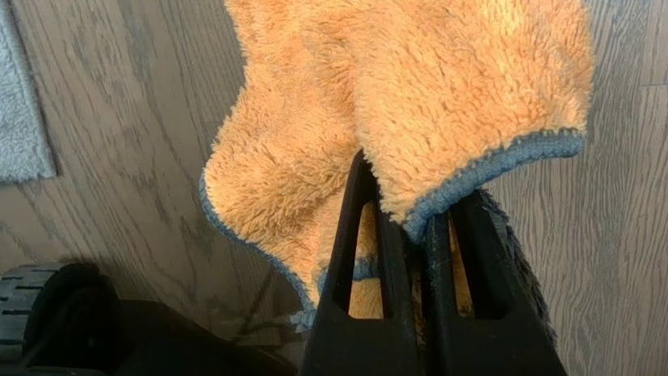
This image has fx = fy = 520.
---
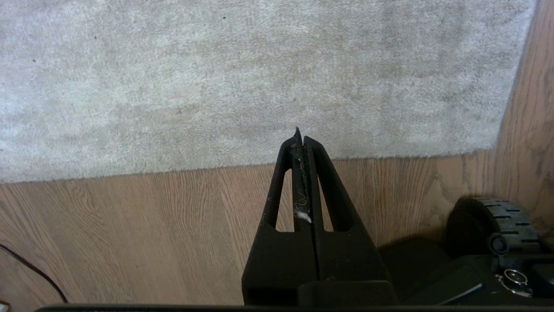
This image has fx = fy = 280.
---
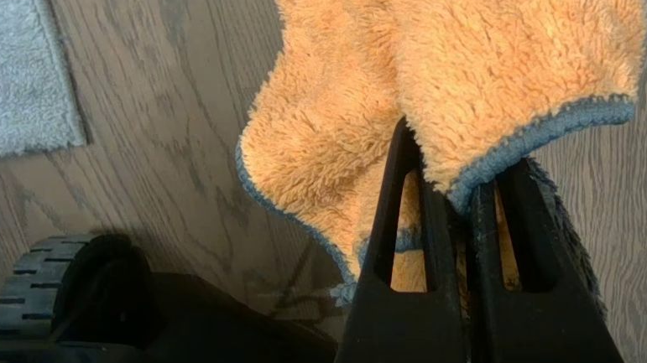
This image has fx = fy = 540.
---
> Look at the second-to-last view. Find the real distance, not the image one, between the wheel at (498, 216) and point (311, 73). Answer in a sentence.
They're about 14.3 in apart.
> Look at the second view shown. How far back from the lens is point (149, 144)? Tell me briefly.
About 19.6 in.
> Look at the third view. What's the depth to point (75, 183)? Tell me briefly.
22.0 in, roughly.
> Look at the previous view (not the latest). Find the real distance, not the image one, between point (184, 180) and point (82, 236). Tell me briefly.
Around 11.5 in.
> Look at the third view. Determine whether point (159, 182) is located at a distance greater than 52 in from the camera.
nope
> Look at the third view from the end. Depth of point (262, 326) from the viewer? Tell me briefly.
Looks like 22.3 in.
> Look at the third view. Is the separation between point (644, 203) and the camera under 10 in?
nope
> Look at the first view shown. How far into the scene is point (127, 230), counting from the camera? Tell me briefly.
Somewhere near 20.9 in.
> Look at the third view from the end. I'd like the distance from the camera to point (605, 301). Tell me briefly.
20.9 in from the camera.
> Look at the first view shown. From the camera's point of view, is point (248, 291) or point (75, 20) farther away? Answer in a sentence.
It would be point (248, 291).
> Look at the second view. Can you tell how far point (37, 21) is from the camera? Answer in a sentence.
I'd estimate 16.4 in.
